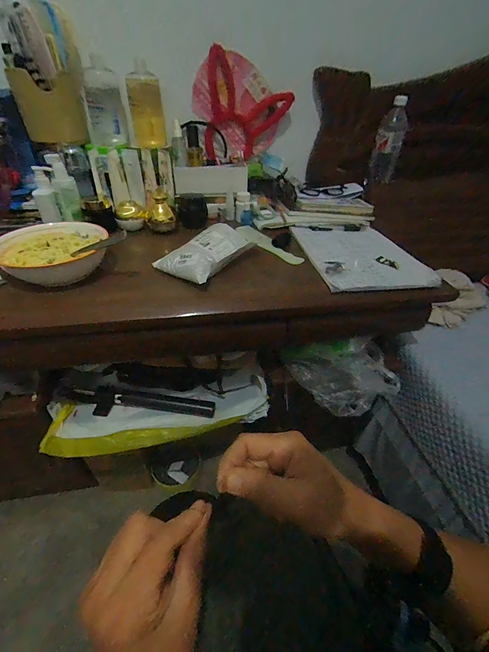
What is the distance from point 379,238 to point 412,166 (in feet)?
0.795

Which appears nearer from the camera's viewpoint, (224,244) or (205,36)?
(224,244)

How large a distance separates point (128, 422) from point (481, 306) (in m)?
0.987

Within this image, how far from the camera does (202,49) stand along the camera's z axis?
672 mm

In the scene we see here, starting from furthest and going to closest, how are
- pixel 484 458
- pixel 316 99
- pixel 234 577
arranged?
1. pixel 316 99
2. pixel 484 458
3. pixel 234 577

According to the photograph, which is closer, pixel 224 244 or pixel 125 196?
pixel 224 244

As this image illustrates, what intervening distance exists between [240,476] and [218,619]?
19.3 cm

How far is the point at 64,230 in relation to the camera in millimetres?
557

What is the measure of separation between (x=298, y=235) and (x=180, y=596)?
0.657 metres

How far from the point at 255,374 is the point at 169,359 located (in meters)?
0.204

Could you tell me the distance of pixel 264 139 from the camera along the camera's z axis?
0.799 m

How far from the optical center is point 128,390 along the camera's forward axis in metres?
0.688

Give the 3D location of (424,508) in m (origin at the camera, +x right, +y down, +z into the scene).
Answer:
(0.402, 0.406, 0.664)

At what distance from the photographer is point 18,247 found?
0.485m

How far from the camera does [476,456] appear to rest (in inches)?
21.97

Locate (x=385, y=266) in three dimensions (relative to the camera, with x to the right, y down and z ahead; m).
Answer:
(0.282, -0.119, 0.598)

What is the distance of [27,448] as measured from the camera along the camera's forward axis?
2.214 feet

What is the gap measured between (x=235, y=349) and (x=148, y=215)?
361 mm

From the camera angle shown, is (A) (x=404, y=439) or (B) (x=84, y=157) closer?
(B) (x=84, y=157)

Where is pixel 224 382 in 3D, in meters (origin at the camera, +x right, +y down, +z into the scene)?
(-0.047, 0.131, 0.698)

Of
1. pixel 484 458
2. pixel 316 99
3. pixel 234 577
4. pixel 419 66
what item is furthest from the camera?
pixel 316 99

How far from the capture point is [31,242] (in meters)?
0.501

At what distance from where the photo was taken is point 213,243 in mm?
550
